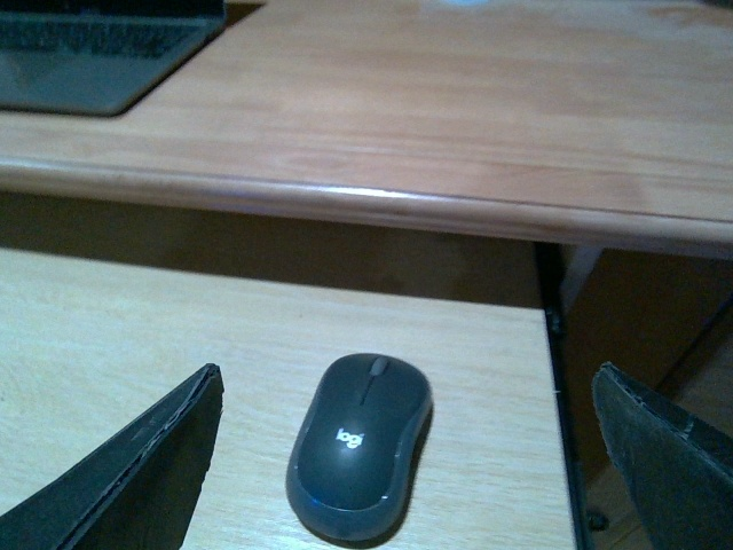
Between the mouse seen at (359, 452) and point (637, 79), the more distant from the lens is point (637, 79).
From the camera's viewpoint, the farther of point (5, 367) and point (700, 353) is point (700, 353).
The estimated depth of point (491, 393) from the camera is 255 millimetres.
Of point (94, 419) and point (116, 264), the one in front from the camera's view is point (94, 419).
